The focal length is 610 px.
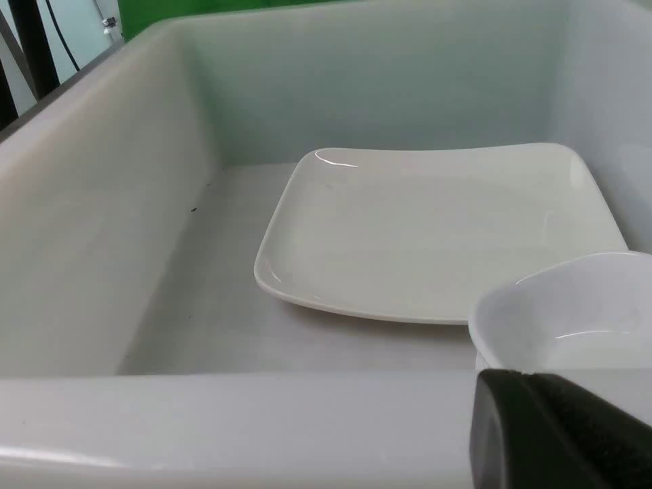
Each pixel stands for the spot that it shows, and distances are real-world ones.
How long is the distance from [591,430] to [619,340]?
210mm

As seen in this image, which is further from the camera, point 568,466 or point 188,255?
point 188,255

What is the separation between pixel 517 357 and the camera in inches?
10.23

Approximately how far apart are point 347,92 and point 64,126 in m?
0.30

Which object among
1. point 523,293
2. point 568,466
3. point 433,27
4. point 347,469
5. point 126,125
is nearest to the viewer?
point 568,466

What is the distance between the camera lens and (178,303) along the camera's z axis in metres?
0.42

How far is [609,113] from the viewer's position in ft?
1.55

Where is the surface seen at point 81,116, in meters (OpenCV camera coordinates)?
(-0.146, -0.077, 0.363)

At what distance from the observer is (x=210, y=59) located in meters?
0.57

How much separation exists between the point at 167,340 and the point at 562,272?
0.23 meters

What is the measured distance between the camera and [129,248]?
0.41 metres

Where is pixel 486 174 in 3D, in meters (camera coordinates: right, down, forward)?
(0.130, -0.056, 0.505)

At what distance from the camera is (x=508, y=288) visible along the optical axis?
0.937ft

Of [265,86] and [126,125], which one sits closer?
[126,125]

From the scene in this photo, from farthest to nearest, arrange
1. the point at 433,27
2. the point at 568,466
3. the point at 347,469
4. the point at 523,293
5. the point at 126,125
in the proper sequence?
the point at 433,27, the point at 126,125, the point at 523,293, the point at 347,469, the point at 568,466

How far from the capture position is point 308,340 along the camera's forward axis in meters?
0.37

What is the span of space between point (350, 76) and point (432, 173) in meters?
0.13

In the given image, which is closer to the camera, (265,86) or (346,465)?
(346,465)

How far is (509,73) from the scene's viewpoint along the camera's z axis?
1.860 feet

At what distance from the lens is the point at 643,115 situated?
0.42 meters

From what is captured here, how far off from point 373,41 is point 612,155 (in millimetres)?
224

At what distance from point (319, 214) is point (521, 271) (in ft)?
0.51

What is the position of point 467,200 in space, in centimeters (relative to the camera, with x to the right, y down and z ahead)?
(10.9, -3.4, 47.9)
